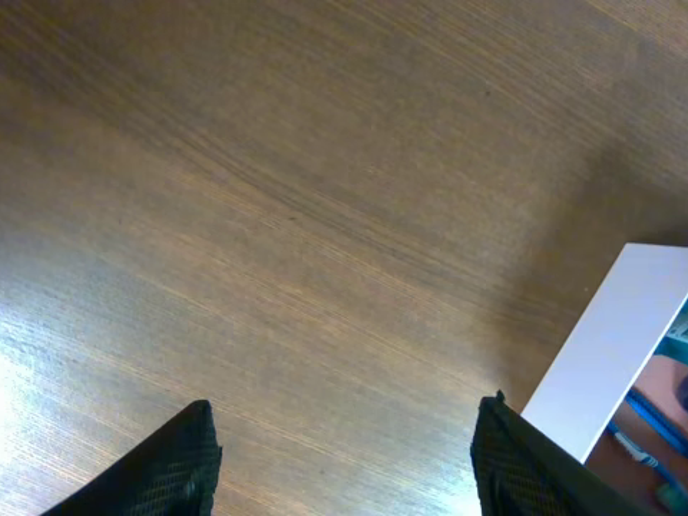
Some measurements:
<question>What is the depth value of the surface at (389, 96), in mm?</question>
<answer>Approximately 385 millimeters.</answer>
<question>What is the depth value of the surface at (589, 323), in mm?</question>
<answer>Approximately 393 millimeters.</answer>
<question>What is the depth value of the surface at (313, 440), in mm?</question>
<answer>Approximately 403 millimeters.</answer>
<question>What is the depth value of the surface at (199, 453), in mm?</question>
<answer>Approximately 85 millimeters.</answer>
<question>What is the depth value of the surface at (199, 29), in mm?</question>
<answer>Approximately 372 millimeters.</answer>
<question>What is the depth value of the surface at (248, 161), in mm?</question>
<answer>Approximately 382 millimeters.</answer>
